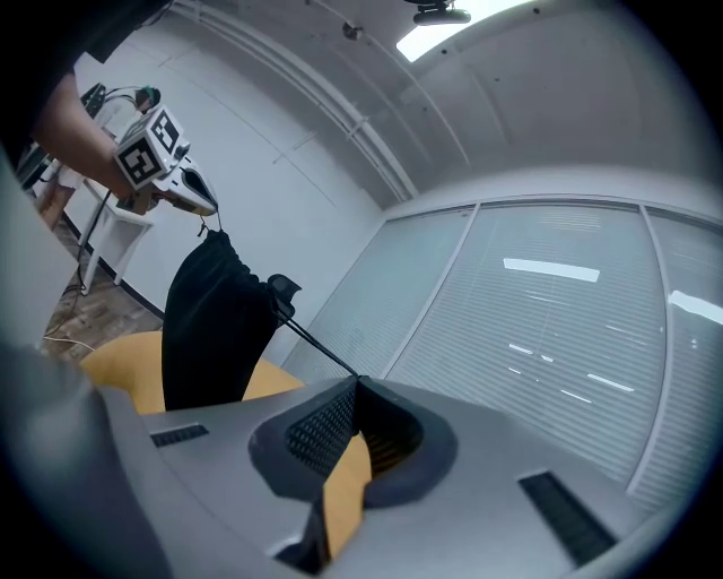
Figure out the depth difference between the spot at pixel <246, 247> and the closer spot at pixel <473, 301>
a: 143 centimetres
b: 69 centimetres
b
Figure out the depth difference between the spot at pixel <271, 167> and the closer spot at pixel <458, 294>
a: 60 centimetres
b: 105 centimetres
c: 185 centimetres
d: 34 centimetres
a
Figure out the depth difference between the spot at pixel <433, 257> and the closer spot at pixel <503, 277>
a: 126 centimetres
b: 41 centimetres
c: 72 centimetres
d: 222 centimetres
b
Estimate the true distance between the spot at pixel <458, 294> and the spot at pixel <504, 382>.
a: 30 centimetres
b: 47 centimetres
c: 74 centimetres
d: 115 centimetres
b
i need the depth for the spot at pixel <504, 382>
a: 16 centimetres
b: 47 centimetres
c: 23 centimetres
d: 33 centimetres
b
